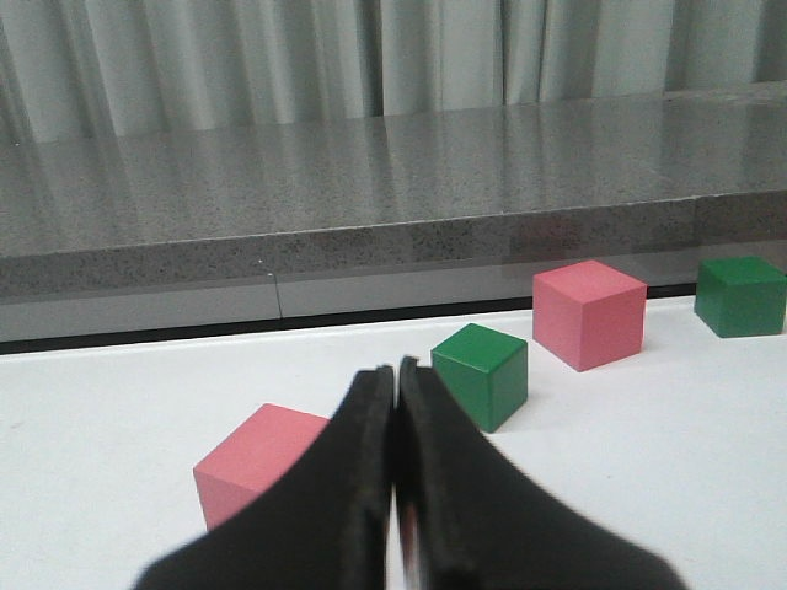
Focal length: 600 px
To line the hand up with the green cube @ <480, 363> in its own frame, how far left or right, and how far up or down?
right 6.0 cm; down 12.2 cm
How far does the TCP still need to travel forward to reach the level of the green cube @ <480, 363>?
roughly 24.9 cm
